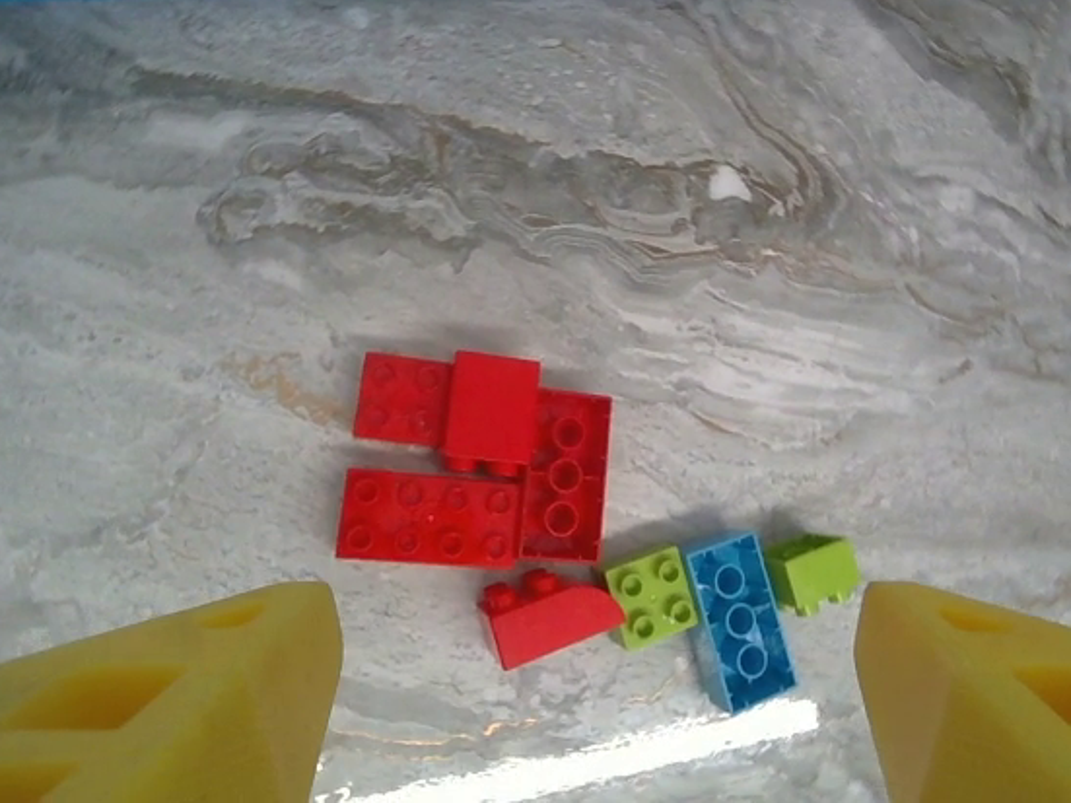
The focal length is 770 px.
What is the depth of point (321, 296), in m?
0.297
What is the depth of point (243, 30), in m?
0.306
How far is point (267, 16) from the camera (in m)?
0.309
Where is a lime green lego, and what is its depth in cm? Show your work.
Position in the image: (648, 584)
Edges: (636, 559), (661, 640)
Apparent size = sqrt((661 - 636)**2 + (640 - 559)**2) = 85 px
True size ~ 3.2 cm
Distance = focal length * true size / apparent size = 770 * 3.2 / 85 = 29.0 cm
